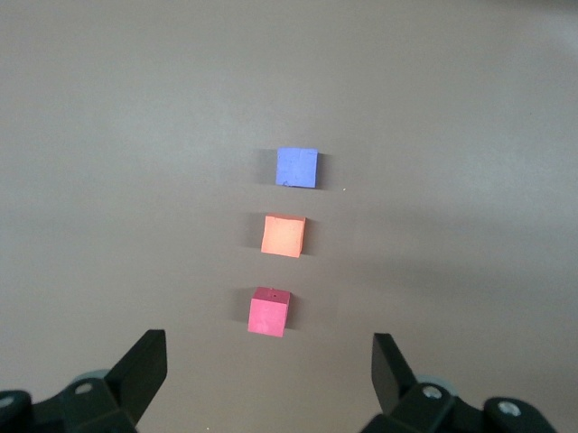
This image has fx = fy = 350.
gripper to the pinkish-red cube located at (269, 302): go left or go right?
Left
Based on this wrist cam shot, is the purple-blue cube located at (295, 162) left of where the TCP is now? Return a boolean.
False
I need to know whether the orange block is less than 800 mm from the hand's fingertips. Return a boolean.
True
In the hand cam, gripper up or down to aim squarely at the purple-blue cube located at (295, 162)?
Up
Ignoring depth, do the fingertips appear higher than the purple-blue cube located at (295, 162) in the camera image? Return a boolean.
False
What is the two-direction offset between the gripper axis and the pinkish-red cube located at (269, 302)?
Left: 27 mm and down: 110 mm
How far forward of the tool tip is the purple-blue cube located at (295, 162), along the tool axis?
393 mm
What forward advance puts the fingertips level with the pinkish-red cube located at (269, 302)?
405 mm
